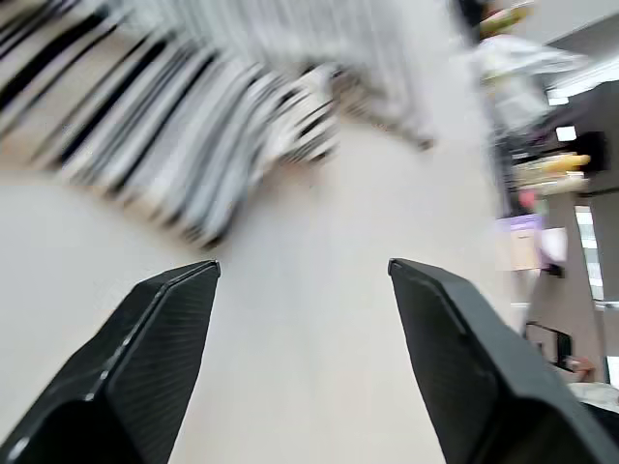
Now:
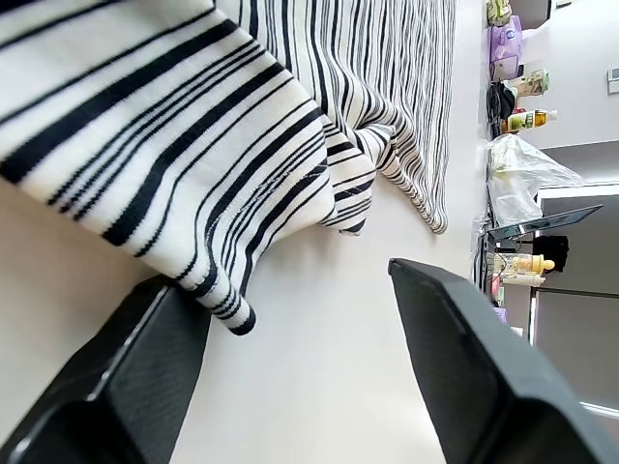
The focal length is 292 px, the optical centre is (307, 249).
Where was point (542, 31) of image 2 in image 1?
out of view
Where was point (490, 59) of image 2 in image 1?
out of view
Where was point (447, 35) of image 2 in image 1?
out of view
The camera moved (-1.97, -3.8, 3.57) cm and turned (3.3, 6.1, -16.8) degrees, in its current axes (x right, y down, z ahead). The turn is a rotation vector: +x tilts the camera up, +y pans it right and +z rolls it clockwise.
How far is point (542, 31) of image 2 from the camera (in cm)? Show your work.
Same point in image 1: out of view, so can't triangulate
Depth ≈ 74.9 cm
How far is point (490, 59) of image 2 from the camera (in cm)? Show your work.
Same point in image 1: out of view, so can't triangulate
Depth ≈ 77.8 cm
